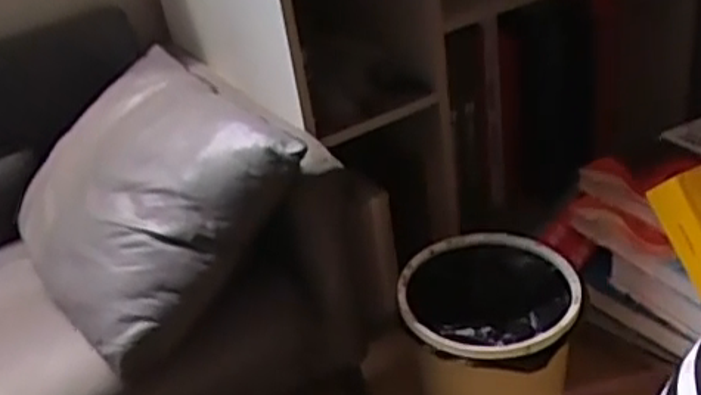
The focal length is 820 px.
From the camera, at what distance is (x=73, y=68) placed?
1.504 m

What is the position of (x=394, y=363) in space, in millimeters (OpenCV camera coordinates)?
(74, 277, 1372)

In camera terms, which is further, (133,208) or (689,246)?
(689,246)

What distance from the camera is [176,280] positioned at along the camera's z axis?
3.337ft

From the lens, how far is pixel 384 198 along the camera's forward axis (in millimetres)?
1372

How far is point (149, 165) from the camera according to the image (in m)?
1.068

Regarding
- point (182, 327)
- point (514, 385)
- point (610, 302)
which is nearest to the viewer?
point (182, 327)

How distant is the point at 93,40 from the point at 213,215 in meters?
0.571

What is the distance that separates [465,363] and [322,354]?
8.67 inches

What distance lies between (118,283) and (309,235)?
26.8cm

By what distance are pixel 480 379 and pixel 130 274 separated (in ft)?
1.587

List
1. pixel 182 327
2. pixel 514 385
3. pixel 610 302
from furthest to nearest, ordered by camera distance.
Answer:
pixel 610 302
pixel 514 385
pixel 182 327

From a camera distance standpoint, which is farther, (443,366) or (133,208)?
(443,366)

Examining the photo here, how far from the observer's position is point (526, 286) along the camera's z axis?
1.300m

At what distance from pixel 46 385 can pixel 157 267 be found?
0.202 meters

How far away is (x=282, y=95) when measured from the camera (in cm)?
113.3

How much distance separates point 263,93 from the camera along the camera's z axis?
3.907 feet

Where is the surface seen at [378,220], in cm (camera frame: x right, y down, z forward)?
(4.7, 3.9, 138.8)

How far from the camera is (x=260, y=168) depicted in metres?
1.010

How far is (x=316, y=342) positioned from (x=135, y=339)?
0.997 feet

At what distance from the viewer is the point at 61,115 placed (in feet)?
5.253

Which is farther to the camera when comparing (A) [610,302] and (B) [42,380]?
(A) [610,302]

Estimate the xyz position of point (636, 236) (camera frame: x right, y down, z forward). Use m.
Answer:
(0.468, 0.064, 1.349)
